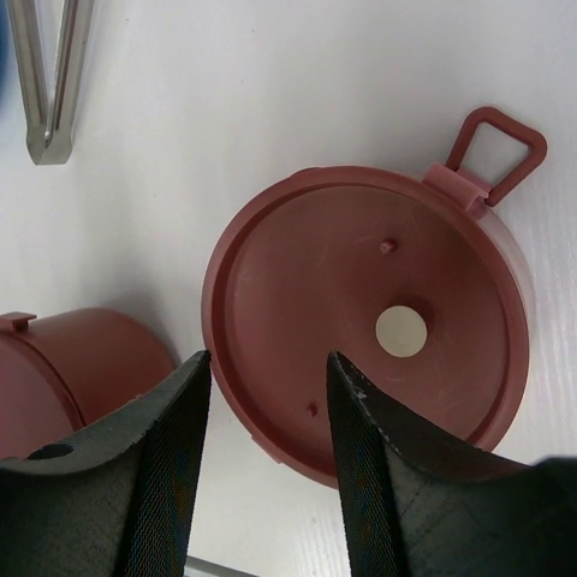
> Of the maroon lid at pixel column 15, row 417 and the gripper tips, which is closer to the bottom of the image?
The maroon lid at pixel column 15, row 417 is nearer the bottom of the image than the gripper tips.
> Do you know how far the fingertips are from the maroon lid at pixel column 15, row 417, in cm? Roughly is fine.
It measures 24 centimeters.
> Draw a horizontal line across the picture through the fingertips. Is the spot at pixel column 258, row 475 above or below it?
The spot at pixel column 258, row 475 appears below the fingertips in the picture.
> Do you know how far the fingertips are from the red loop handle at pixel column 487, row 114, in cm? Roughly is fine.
It measures 16 centimeters.
